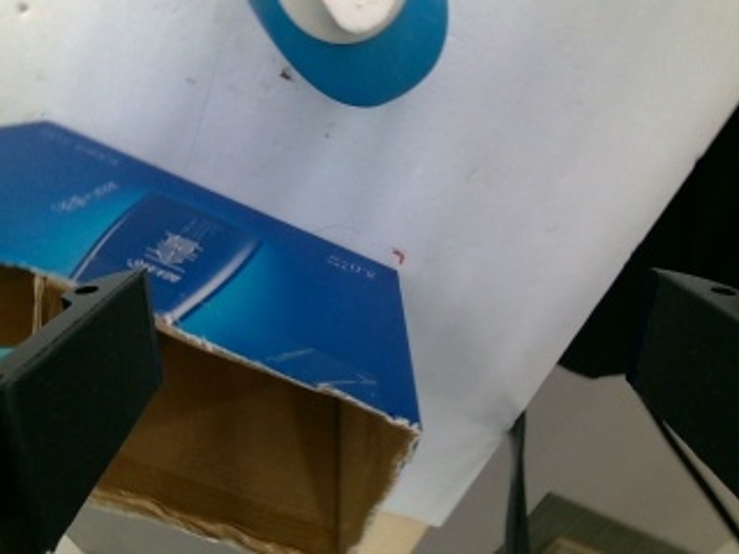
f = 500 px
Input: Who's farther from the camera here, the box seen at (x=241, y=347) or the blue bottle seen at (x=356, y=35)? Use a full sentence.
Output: Looking at the box seen at (x=241, y=347) and the blue bottle seen at (x=356, y=35), the one further back is the box.
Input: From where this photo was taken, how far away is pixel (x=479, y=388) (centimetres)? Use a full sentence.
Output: From the viewpoint of this photo, pixel (x=479, y=388) is 39.0 centimetres away.
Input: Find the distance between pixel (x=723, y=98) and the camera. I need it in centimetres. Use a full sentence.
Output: From the viewpoint of this photo, pixel (x=723, y=98) is 31.3 centimetres away.
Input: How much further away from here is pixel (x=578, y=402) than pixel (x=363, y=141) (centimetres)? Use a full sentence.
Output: Behind pixel (x=363, y=141), at a greater camera distance, sits pixel (x=578, y=402), by 93.2 centimetres.
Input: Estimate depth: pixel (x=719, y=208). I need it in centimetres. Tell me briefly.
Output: The camera sees pixel (x=719, y=208) at a depth of 34.1 centimetres.
